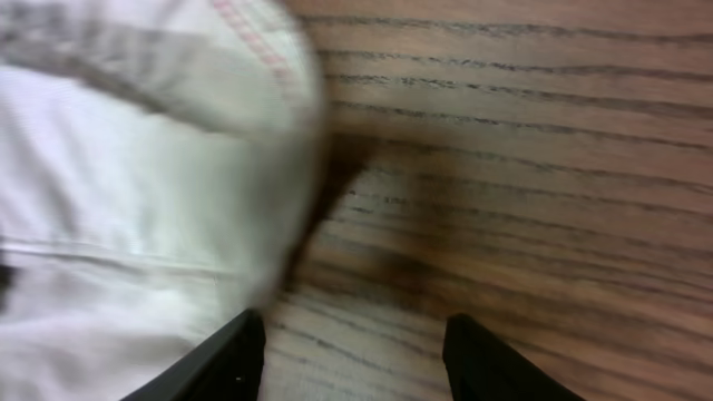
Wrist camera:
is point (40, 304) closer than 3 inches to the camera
No
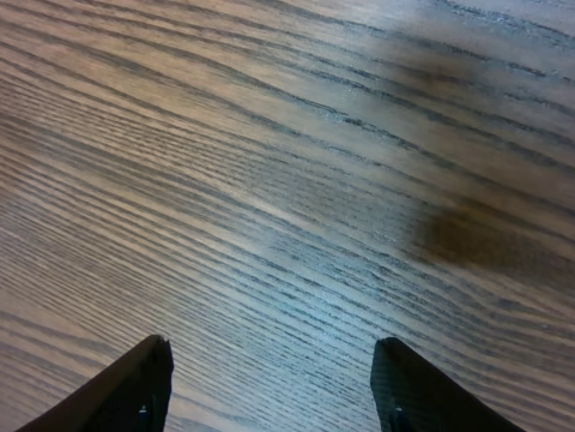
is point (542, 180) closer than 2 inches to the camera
No
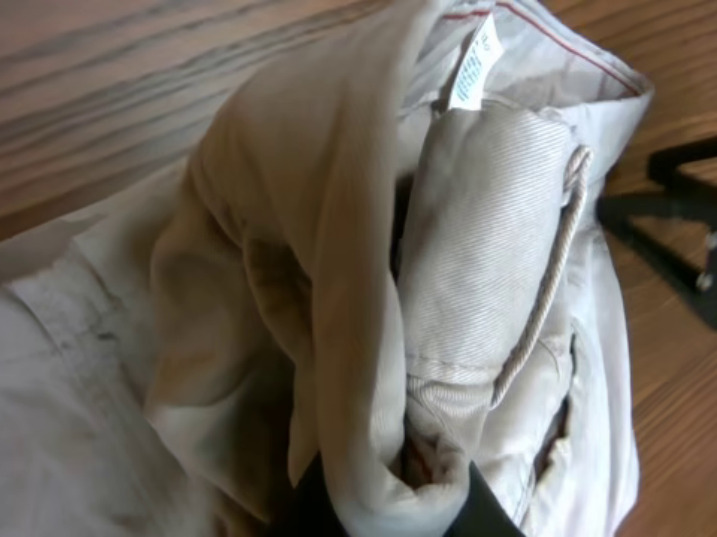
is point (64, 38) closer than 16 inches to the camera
Yes
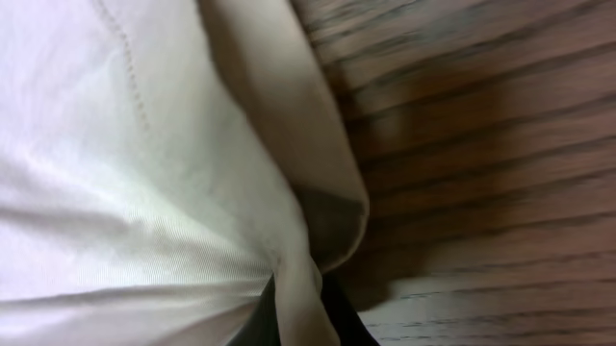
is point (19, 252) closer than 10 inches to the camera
Yes
